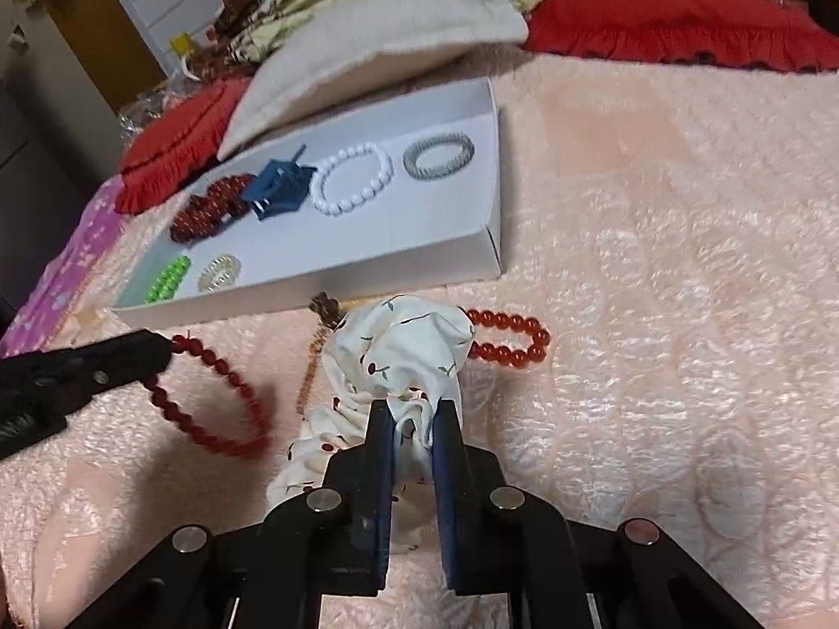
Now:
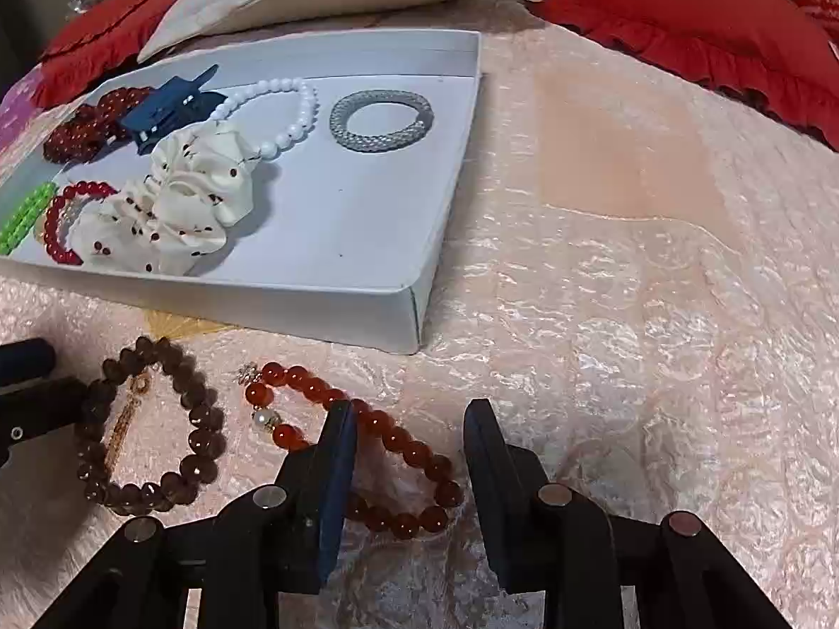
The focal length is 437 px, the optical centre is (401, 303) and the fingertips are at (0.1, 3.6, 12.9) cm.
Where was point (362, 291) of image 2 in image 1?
[455, 236]
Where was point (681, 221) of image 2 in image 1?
[650, 160]
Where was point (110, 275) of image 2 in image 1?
[264, 282]
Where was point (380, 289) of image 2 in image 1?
[467, 232]
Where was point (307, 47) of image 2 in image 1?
[365, 119]
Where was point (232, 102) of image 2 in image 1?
[322, 170]
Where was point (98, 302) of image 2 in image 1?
[265, 315]
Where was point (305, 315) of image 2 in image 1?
[423, 269]
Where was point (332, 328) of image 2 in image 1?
[443, 275]
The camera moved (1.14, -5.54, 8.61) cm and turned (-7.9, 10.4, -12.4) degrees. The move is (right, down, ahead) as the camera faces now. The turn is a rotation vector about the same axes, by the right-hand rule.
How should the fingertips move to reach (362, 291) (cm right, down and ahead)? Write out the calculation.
Match in image 1: (455, 236)
Lens distortion: small
With the camera's turn undone = (455, 236) rotated by (7.9, -10.4, 12.4) degrees = (396, 179)
Shift in y = 179 - 291 = -112 px
Pixels from centre = 179 - 303 = -124 px
Depth = (focal length × move down - pixels from centre × move ahead) / shift = (437 × (-5.54) - (-124) × 8.61) / (-112) = (-2420.98 - (-1067.64)) / (-112) = -1353.34 / (-112) = 12.1 cm
Right of the camera = (x - centre x) × depth / focal length = (362 - 401) × 12.1 / 437 = -1.1 cm
Down from the camera = (y - centre y) × depth / focal length = (291 - 303) × 12.1 / 437 = -0.3 cm
Offset = (right, down, depth) - fingertips = (-1.1, -0.3, 12.1) - (0.1, 3.6, 12.9) = (-1.2, -3.9, -0.8) cm
Between the fingers? no
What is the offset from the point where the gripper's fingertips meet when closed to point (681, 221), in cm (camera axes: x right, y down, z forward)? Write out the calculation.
Match in image 1: (650, 160)
Lens distortion: too large to triangulate
Depth ≈ 16.4 cm
Right of the camera ≈ 12.5 cm
Down from the camera ≈ -3.7 cm
Offset = (right, down, depth) - fingertips = (12.5, -3.7, 16.4) - (0.1, 3.6, 12.9) = (12.4, -7.3, 3.5) cm
Between the fingers? no
